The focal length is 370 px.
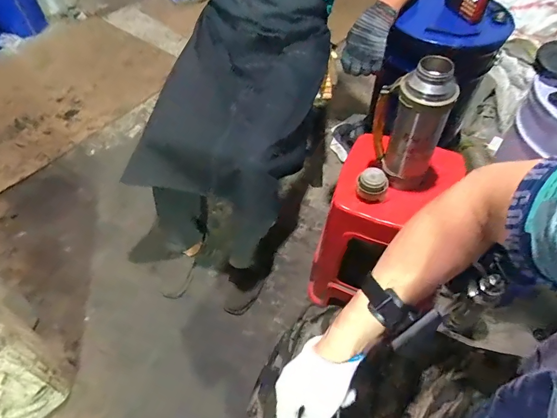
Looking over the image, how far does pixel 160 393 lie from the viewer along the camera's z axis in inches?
42.70

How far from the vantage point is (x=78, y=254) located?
1.321 meters

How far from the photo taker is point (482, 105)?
1526 mm

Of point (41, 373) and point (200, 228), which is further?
point (200, 228)

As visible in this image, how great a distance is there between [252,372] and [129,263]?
22.78 inches

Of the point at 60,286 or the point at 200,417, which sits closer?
the point at 200,417

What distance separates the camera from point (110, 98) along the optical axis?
209.8 centimetres

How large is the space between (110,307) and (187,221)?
383mm

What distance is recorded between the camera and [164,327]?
46.85 inches

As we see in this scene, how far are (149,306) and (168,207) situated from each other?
0.329 m

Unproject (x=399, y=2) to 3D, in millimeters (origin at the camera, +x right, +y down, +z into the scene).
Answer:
(388, -663, 1205)

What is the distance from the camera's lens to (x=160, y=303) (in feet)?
4.029

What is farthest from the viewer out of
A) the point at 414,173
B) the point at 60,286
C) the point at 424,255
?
the point at 60,286

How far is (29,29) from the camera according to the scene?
7.310 feet

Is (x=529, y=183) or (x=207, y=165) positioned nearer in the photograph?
(x=529, y=183)

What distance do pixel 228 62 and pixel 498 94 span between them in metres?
1.177

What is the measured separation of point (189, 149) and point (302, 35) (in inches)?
17.45

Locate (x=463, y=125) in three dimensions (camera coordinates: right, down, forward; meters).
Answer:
(0.729, -0.330, 1.479)

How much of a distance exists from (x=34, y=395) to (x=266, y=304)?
2.171ft

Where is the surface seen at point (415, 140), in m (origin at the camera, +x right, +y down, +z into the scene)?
(0.291, -0.146, 0.795)

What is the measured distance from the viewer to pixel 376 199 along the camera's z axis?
2.850 ft

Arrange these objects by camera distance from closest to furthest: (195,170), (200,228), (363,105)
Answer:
(195,170)
(200,228)
(363,105)

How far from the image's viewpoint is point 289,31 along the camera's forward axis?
1.017 meters
